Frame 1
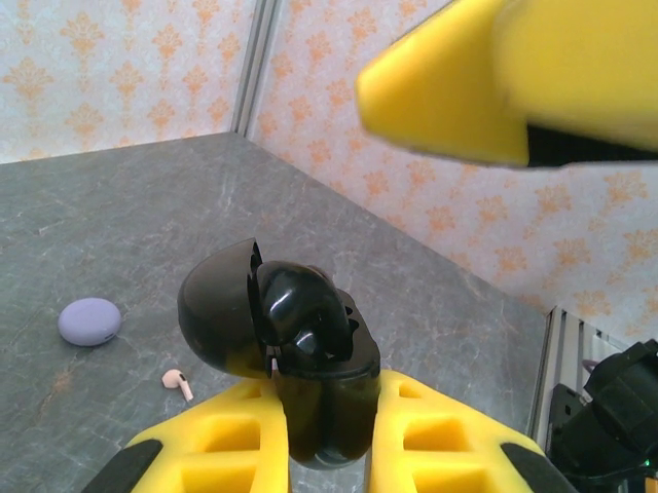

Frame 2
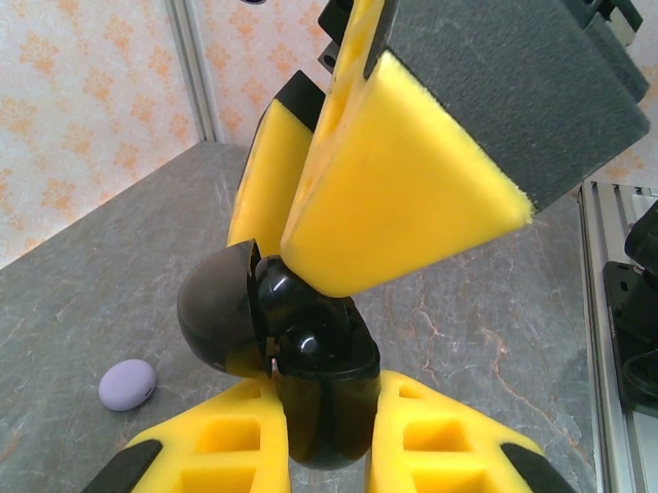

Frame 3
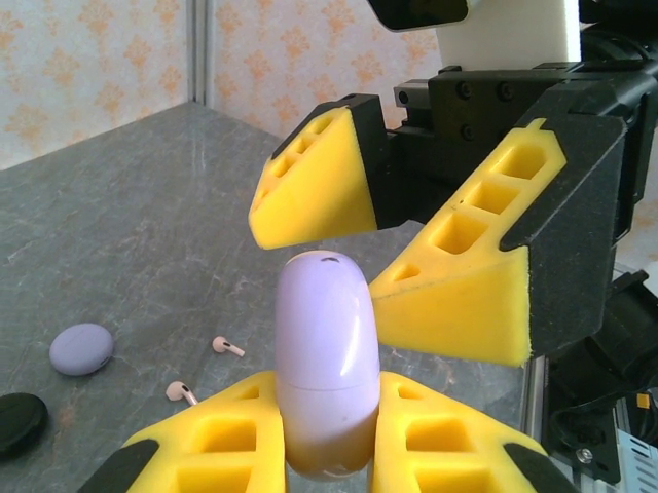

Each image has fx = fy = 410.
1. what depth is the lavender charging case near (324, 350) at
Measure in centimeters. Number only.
6.9
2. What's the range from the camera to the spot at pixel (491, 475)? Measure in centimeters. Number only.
5.4
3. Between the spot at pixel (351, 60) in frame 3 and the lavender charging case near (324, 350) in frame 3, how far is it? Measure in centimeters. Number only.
70.2
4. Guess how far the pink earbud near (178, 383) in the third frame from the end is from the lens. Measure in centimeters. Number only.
34.6
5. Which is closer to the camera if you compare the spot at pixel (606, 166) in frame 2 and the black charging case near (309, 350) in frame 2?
black charging case near (309, 350) in frame 2
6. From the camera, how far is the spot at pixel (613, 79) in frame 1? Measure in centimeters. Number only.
5.2
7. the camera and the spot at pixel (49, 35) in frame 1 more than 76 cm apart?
no
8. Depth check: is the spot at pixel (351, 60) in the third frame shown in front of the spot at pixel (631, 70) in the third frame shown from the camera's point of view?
no
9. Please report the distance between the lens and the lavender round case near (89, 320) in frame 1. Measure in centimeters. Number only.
35.4
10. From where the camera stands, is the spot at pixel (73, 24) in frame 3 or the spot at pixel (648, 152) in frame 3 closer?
spot at pixel (648, 152) in frame 3
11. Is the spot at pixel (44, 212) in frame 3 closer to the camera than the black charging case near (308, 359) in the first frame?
no
